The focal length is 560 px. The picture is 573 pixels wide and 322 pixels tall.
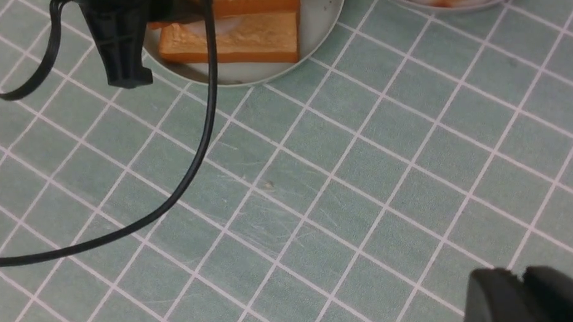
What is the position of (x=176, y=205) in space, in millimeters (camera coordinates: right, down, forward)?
(-87, 35, 442)

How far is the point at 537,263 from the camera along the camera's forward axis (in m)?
0.40

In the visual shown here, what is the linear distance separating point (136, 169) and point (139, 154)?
0.042ft

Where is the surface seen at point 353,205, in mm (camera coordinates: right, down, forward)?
(52, 34, 427)

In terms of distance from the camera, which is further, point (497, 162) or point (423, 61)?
point (423, 61)

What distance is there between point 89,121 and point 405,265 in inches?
11.19

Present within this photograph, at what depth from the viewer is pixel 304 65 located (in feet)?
1.54

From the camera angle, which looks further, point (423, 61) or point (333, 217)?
point (423, 61)

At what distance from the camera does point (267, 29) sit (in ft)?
1.51

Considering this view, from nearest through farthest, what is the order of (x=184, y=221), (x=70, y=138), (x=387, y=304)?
(x=387, y=304), (x=184, y=221), (x=70, y=138)

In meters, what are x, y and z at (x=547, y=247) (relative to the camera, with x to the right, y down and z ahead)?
(0.188, 0.063, 0.401)

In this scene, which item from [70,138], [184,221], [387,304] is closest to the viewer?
[387,304]

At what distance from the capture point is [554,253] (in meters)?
0.40

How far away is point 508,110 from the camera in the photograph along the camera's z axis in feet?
1.44

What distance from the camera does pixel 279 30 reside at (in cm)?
45.8

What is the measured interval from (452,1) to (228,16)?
0.607ft

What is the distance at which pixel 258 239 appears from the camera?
42.6 cm

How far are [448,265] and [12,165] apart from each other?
0.36 m

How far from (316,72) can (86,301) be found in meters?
0.26

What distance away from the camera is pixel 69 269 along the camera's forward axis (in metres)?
0.43

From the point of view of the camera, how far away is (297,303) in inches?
16.03

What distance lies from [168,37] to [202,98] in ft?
0.18

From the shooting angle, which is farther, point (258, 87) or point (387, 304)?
point (258, 87)
